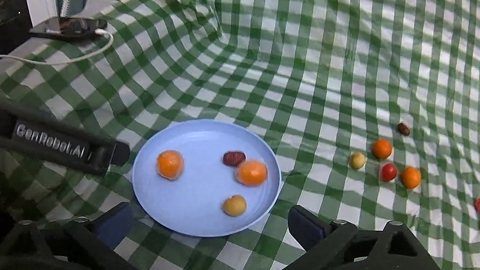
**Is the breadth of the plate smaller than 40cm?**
yes

